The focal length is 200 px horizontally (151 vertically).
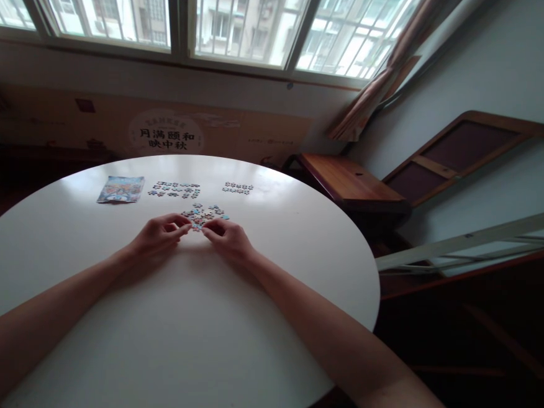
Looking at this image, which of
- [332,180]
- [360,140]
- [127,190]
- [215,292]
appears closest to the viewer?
[215,292]

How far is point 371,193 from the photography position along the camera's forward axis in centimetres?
129.6

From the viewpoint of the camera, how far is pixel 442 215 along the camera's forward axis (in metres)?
1.28

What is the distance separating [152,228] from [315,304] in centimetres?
28.9

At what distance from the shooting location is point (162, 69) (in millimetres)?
1082

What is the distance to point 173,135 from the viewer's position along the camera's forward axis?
1.34 m

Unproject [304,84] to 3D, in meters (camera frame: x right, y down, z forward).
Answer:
(0.193, -1.019, 1.362)

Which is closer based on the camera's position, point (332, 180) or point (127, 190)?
point (127, 190)

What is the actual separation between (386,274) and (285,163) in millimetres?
1251

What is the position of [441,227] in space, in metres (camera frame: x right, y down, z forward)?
(0.865, 0.165, 1.286)

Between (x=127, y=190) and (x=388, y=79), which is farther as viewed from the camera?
(x=388, y=79)

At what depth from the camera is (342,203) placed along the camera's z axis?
1.19 metres

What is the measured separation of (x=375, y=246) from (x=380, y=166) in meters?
0.71

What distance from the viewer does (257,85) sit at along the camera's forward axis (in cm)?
129.1

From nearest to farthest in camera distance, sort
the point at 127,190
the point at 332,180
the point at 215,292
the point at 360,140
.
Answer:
the point at 215,292 < the point at 127,190 < the point at 332,180 < the point at 360,140

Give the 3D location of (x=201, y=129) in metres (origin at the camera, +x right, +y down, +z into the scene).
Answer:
(-0.508, -0.718, 1.358)

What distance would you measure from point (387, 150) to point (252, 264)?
61.15 inches

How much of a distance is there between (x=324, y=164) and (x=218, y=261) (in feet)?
4.42

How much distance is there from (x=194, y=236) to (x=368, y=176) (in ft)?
4.58

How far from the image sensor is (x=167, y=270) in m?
0.30

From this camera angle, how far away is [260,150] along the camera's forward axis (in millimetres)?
1659

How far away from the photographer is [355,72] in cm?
177.1
